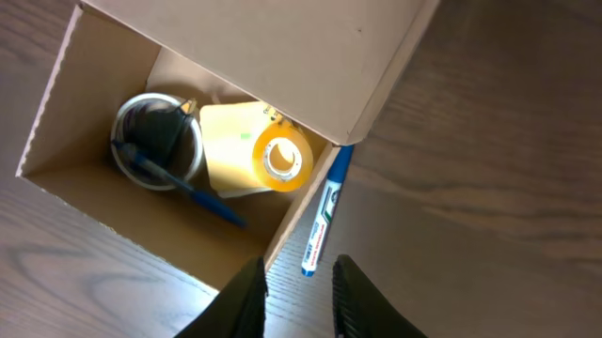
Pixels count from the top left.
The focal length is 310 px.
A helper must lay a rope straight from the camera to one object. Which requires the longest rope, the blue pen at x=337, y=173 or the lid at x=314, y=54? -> the blue pen
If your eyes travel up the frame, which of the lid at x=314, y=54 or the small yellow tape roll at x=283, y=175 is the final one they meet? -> the lid
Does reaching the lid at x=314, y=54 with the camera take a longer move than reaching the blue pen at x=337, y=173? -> no
